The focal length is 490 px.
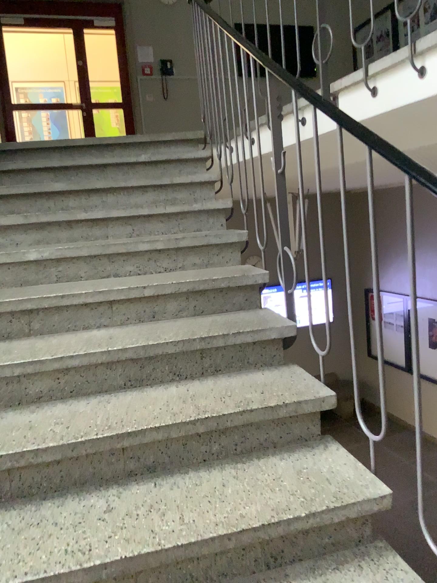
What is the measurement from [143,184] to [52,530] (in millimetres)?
1986

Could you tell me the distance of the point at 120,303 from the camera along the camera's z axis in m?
1.97

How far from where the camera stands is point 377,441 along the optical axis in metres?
1.43

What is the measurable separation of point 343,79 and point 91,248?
142 centimetres

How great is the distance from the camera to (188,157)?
3.00 m

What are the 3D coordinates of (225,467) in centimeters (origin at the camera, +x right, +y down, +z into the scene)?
(2, 53, 141)

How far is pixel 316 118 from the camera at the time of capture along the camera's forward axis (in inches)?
96.2

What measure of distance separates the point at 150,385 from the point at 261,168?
1021 mm

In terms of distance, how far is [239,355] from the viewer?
1.76 meters

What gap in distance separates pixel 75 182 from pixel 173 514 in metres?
2.12

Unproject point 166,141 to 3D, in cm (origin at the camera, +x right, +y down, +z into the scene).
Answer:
(-34, -94, 319)

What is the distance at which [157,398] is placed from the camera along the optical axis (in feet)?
5.15

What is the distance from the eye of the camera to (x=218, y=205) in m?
2.57

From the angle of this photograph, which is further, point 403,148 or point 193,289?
point 403,148

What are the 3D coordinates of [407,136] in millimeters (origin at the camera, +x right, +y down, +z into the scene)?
(883, -689, 2258)

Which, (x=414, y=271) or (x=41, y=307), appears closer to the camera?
(x=414, y=271)

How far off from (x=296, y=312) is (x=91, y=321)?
799 mm

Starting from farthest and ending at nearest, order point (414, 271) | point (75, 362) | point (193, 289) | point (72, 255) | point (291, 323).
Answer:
1. point (72, 255)
2. point (193, 289)
3. point (291, 323)
4. point (75, 362)
5. point (414, 271)

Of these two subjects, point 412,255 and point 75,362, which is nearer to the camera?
point 412,255

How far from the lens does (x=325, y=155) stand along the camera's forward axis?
2641mm

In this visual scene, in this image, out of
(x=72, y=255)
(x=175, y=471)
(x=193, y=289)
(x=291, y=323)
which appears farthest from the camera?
(x=72, y=255)

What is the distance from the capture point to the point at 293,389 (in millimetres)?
1553

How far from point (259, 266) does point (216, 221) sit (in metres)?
0.49
